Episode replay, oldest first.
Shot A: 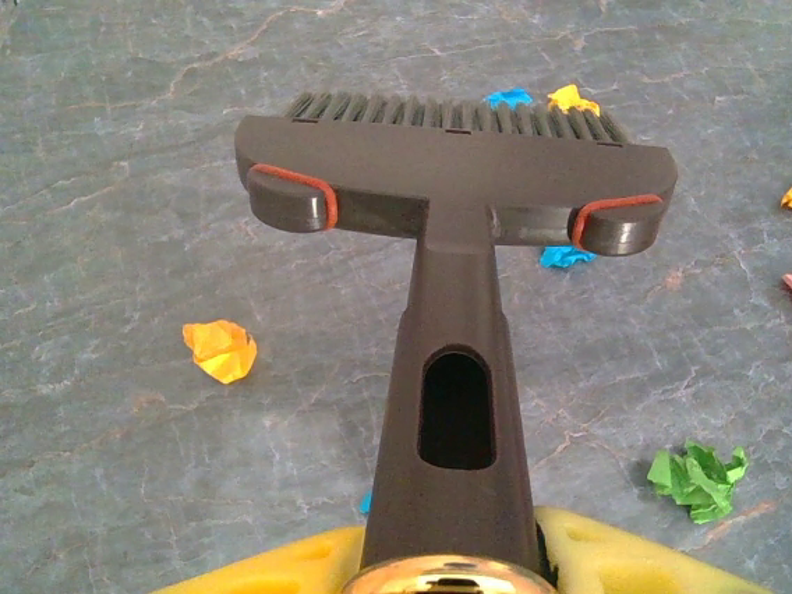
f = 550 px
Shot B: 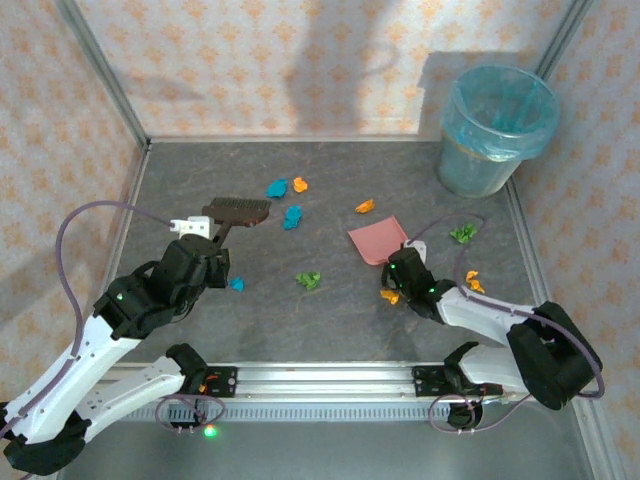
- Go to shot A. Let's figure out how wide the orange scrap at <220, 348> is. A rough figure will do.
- 4 cm.
